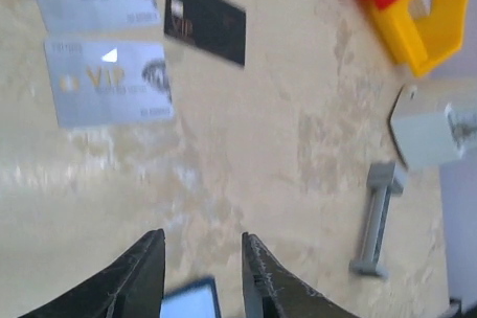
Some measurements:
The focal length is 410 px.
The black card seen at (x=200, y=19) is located 0.224m from the end effector's fingertips.
